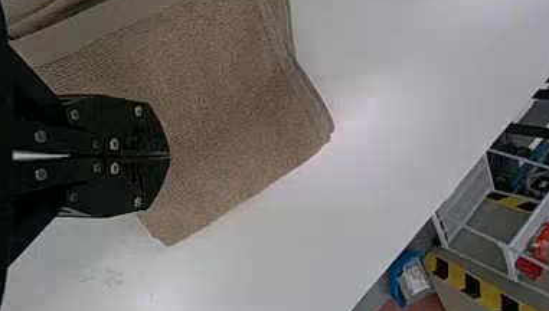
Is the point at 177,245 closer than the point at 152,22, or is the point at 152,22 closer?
the point at 152,22

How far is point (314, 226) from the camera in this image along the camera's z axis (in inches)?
14.40

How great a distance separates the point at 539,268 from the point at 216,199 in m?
1.932

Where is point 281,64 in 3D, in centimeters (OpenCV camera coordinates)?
(0.6, -7.4, 25.4)

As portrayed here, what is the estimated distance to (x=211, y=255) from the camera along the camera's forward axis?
307mm

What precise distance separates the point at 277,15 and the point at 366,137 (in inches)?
7.41

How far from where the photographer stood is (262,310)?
1.173 feet

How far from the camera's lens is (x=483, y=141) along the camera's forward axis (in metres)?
0.503

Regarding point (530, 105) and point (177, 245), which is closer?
point (177, 245)

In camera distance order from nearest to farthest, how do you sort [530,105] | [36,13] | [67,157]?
[67,157]
[36,13]
[530,105]

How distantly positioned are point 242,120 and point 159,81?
6.8 centimetres

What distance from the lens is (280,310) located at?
371 millimetres

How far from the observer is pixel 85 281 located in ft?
0.835

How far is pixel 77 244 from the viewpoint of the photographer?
0.802 feet

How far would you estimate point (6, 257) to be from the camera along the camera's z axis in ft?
0.304

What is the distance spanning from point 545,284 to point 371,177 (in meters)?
1.882

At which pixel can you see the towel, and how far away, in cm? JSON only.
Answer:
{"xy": [216, 105], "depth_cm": 23.9}

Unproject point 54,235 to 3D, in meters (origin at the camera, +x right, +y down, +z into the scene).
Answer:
(-0.167, 0.061, 0.235)
